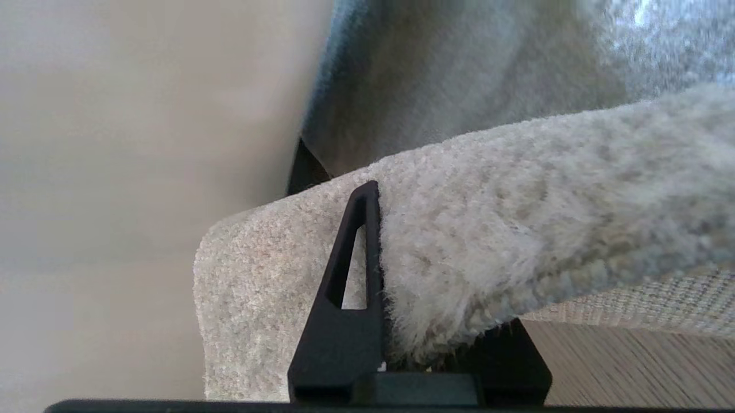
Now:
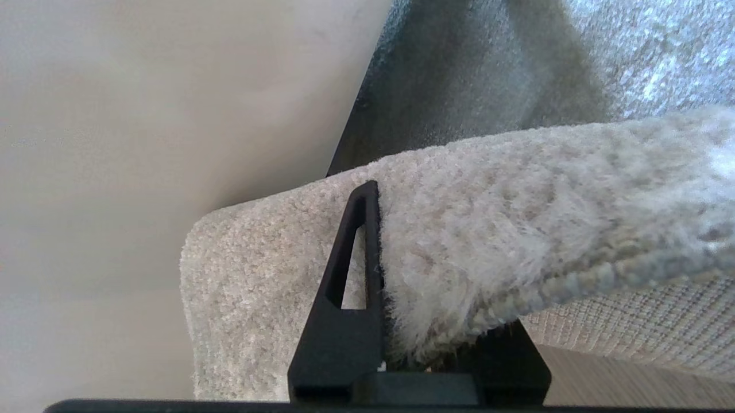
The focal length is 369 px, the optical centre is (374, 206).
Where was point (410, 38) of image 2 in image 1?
out of view
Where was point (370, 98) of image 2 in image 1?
[347, 66]
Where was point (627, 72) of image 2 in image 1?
[616, 0]
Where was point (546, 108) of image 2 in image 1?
[531, 51]
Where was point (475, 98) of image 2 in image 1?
[456, 50]
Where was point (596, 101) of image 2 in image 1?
[584, 36]
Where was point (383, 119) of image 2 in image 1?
[363, 86]
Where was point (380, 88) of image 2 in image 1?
[358, 53]
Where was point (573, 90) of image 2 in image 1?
[559, 28]
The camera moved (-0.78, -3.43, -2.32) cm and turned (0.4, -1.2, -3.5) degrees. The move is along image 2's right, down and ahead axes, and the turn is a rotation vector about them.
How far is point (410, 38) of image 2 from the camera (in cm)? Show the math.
In image 1: out of view, so can't triangulate
Depth ≈ 45.9 cm
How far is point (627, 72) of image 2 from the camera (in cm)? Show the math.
In image 1: (616, 0)
Lens distortion: small
Corrected for the turn = (616, 0) rotated by (-0.4, 1.2, 3.5) degrees = (639, 16)
Parallax in y = 16 - 72 = -56 px
Pixels from centre = 16 - 206 = -190 px
Depth = (focal length · move down - pixels from centre · move ahead) / parallax = (369 · (-3.43) - (-190) · (-2.32)) / (-56) = (-1265.67 - 440.8) / (-56) = -1706.47 / (-56) = 30.5 cm
